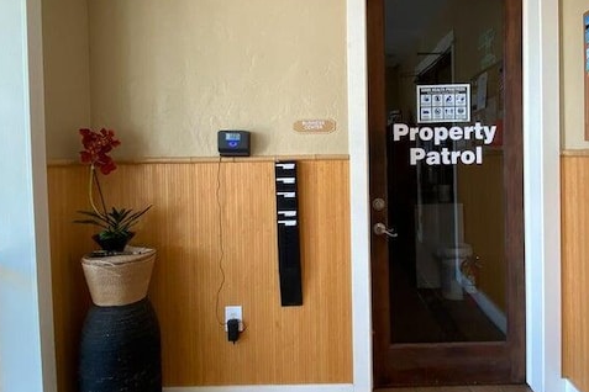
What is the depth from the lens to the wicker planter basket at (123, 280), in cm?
197.7
